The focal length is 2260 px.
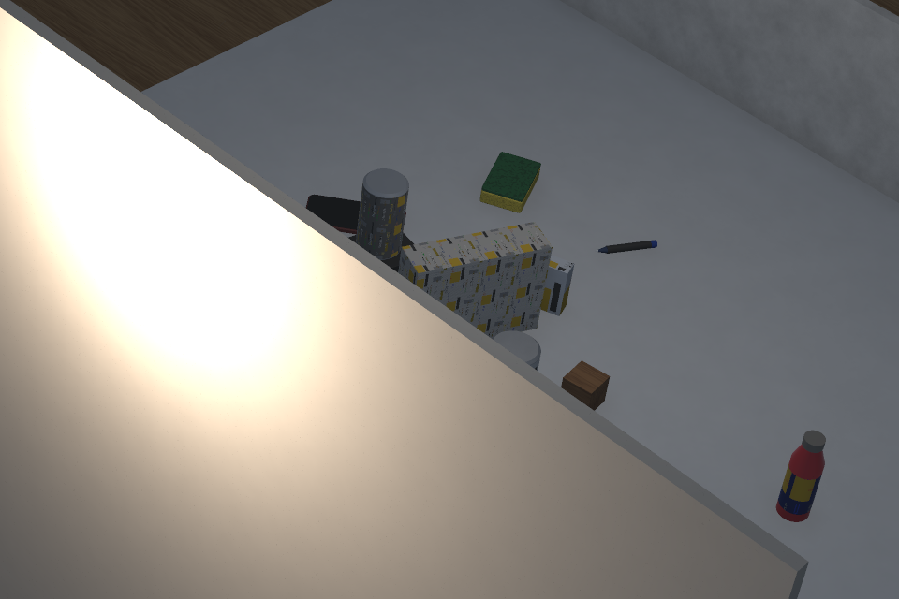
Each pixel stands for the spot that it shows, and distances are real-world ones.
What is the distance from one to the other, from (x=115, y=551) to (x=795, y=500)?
0.97m

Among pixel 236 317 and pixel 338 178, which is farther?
pixel 338 178

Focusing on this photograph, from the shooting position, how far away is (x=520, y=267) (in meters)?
3.23

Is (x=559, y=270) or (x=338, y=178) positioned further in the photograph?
(x=338, y=178)

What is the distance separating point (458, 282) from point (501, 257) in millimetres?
70

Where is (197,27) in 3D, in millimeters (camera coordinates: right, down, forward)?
(-588, -634, 5278)

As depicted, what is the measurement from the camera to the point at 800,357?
3.36 metres

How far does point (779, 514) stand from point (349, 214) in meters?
0.83

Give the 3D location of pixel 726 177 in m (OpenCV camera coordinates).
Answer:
(0.449, -0.198, 3.674)

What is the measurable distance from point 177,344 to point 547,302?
2.240 ft

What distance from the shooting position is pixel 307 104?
3691mm

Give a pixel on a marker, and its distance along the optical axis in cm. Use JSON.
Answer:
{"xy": [628, 246], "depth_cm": 349.1}

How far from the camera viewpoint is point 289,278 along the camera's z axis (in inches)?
104.37

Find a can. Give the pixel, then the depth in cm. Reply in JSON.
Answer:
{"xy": [382, 212], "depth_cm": 319.9}

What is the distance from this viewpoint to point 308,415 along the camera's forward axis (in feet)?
9.01

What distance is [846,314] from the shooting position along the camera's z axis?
344.6 centimetres

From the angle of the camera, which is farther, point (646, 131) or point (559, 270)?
point (646, 131)

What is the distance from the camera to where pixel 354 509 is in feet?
9.08

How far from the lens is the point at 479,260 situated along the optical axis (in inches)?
125.64
